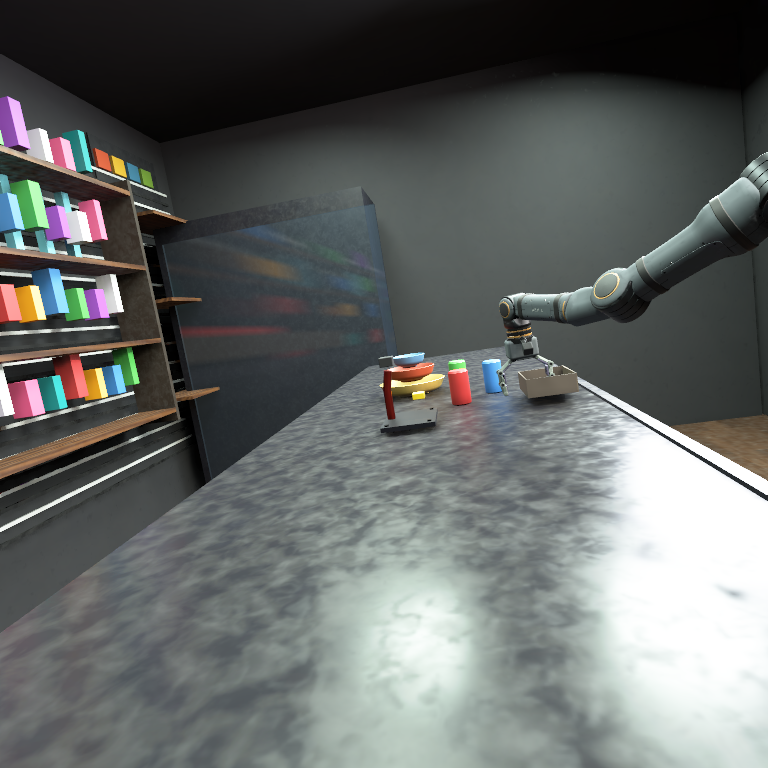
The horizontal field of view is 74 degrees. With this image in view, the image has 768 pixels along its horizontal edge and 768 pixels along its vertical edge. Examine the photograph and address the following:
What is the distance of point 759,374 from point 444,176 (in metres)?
2.898

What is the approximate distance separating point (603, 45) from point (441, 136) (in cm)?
131.6

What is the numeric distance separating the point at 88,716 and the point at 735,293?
183.10 inches

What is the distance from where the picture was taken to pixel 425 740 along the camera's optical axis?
0.359 meters

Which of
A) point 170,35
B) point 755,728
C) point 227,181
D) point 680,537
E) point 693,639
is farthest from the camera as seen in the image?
point 227,181

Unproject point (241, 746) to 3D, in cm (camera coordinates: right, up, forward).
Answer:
(-10.6, -26.9, 38.0)

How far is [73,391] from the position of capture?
2.582 meters

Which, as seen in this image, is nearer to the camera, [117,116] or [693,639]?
[693,639]

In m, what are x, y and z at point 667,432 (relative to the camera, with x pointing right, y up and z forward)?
(0.517, -0.089, 0.935)

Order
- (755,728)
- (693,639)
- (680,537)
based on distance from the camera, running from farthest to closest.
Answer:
(680,537) > (693,639) > (755,728)

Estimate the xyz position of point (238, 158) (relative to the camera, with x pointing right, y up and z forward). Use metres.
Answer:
(-1.205, 1.868, 4.241)

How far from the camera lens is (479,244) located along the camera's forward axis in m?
4.097

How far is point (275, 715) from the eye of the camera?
405mm

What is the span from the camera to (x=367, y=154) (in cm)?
410.5

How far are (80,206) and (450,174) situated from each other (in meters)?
2.603

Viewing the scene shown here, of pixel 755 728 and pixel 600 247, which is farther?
pixel 600 247

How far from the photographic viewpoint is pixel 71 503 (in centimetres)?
283.5

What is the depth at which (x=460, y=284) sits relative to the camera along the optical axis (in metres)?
4.162

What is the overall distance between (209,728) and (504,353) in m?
2.557

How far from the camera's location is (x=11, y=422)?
253.3 centimetres

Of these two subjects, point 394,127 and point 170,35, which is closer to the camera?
point 170,35

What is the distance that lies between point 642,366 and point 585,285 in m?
0.792

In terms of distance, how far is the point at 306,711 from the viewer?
0.404 m
